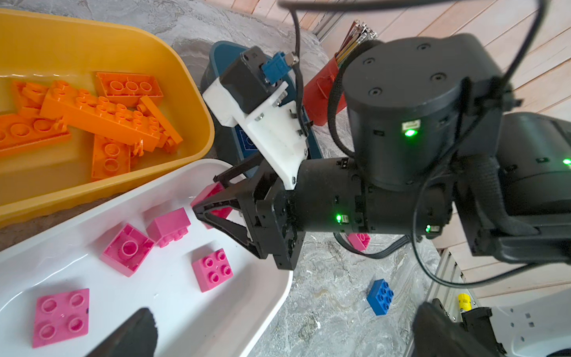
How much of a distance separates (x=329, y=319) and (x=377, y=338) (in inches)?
4.36

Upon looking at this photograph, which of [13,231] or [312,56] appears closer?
[13,231]

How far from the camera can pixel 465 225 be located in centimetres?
17.6

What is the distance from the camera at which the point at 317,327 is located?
0.372m

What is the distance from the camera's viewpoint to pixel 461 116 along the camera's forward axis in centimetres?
12.3

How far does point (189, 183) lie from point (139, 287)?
106 mm

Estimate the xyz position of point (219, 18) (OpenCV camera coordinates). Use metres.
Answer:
(-0.133, -0.300, 0.515)

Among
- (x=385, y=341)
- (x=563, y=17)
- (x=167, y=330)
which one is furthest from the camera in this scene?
(x=563, y=17)

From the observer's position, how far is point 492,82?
11.4cm

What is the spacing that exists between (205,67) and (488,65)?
40.9 cm

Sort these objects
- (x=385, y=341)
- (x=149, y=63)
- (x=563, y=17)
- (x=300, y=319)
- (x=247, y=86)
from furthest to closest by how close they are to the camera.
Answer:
1. (x=563, y=17)
2. (x=385, y=341)
3. (x=300, y=319)
4. (x=149, y=63)
5. (x=247, y=86)

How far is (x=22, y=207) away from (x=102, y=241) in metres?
0.079

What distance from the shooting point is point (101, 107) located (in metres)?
0.247

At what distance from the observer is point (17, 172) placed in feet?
0.745

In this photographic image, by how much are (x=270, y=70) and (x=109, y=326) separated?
240mm

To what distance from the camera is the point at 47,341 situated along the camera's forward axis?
0.621 ft

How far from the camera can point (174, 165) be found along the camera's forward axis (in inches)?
10.06

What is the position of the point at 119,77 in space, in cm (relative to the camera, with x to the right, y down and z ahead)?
(-19.4, -11.1, 30.3)

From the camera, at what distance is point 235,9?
2.005 feet

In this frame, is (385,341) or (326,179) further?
(385,341)

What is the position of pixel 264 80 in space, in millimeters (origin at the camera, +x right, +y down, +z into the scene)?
(-14, -61, 174)

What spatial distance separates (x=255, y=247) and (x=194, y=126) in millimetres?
168

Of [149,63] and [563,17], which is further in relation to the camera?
[563,17]
